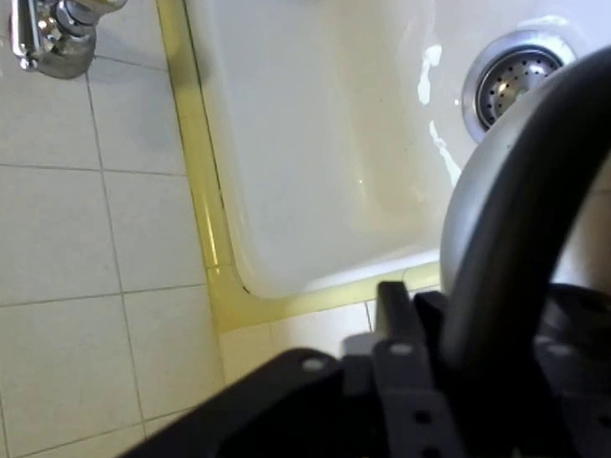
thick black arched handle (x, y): column 555, row 164
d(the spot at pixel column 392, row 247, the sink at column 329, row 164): 0.115 meters
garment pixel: no garment in this image
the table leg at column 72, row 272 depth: no table leg in view
